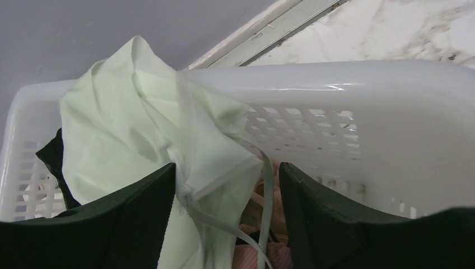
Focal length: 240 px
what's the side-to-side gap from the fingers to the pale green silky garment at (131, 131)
left by 2.2 inches
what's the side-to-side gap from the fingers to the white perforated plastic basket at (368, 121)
right by 2.2 inches
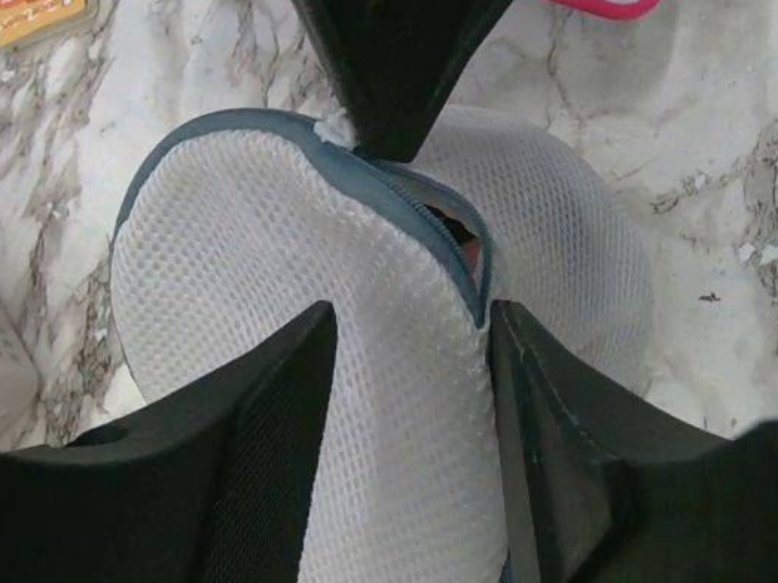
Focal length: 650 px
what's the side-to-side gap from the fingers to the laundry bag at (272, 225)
left by 1.4 inches
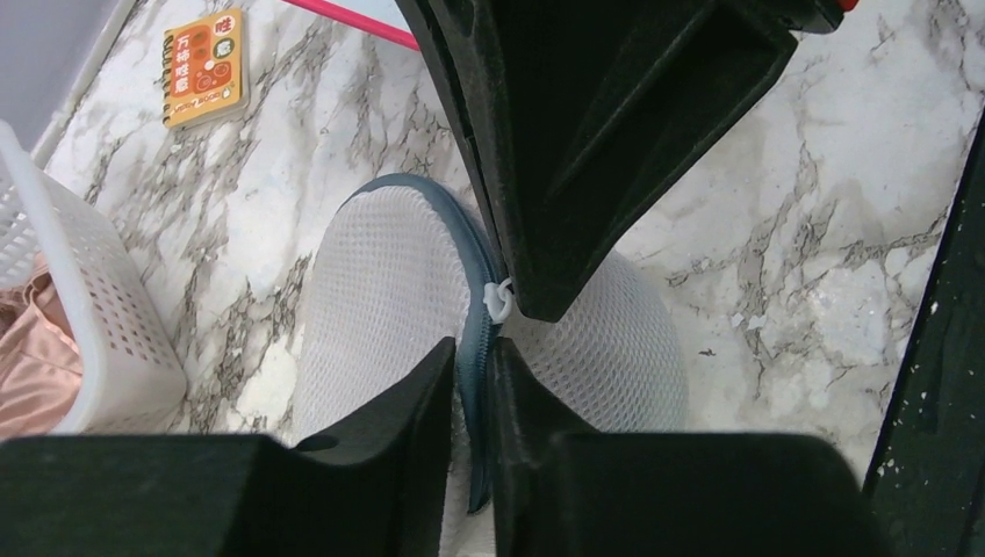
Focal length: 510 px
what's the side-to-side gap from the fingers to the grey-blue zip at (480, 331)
right by 0.1 inches
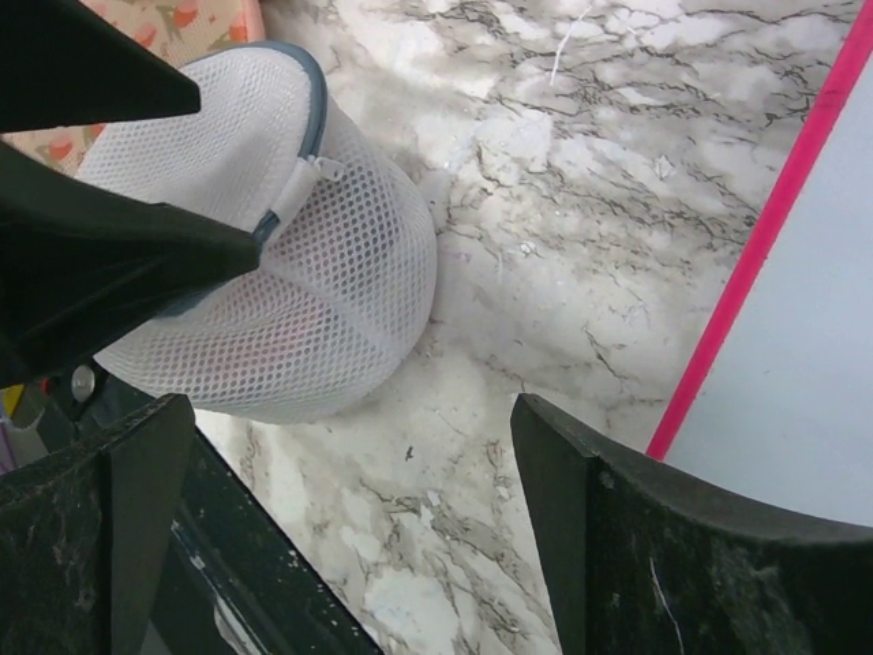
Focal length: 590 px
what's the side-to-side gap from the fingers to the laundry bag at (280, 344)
left by 1.2 inches
